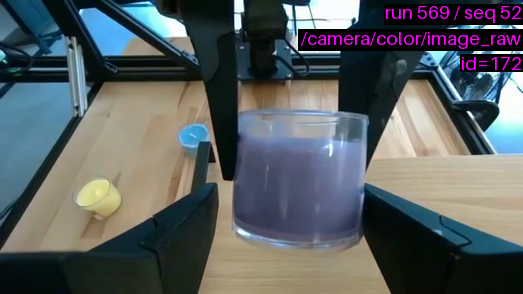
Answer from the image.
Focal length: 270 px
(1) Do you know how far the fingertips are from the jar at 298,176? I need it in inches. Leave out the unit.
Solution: 1.3
